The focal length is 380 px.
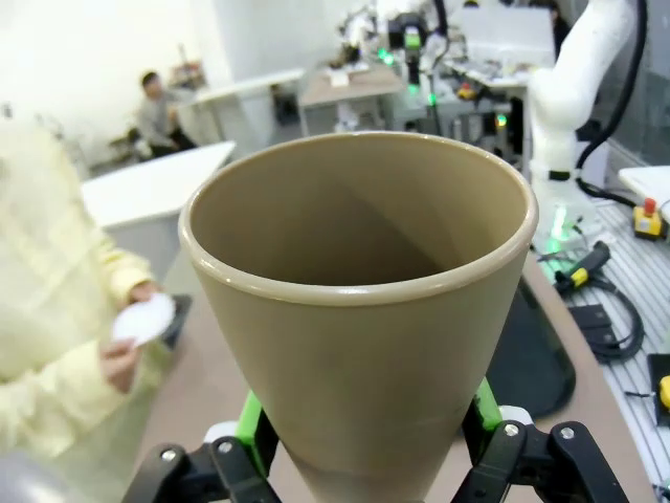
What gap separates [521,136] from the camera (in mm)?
2525

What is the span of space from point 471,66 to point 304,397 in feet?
9.183

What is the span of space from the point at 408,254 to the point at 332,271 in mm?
28

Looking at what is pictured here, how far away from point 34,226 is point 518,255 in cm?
61.1

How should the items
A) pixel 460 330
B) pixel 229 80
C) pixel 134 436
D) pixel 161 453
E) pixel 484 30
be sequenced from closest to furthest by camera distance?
pixel 460 330
pixel 161 453
pixel 134 436
pixel 484 30
pixel 229 80

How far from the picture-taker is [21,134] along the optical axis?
45.3 cm

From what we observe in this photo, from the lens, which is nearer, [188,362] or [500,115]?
[188,362]

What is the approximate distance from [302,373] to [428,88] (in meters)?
2.225

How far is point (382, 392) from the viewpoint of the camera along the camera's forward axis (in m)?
0.074

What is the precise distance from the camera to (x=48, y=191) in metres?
0.485

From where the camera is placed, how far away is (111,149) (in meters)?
4.691

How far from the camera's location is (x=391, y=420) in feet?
0.269

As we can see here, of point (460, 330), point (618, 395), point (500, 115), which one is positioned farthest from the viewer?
point (500, 115)

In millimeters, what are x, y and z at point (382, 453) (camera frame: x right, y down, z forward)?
(13, 52, 93)

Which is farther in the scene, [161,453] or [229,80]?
[229,80]

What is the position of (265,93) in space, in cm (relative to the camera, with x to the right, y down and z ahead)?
(-83.2, -198.2, 428.5)

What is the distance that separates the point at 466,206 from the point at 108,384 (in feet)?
1.588

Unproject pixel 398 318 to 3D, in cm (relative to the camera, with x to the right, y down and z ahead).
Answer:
(1.0, 1.0, 6.1)

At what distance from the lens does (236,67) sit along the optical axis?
3.485m

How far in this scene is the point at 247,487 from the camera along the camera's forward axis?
0.266 feet

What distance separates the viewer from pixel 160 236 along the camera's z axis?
128.9cm

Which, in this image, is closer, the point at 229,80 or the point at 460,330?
the point at 460,330

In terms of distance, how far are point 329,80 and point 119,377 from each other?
242.3cm
